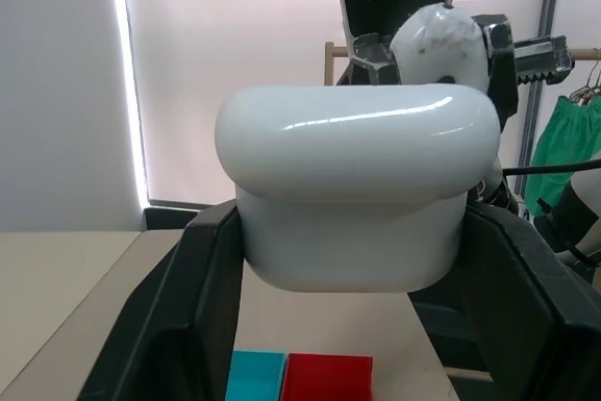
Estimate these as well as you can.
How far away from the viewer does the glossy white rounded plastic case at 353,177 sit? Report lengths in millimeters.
approx. 73 millimeters
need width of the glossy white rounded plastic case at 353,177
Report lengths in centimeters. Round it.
approx. 5 centimeters
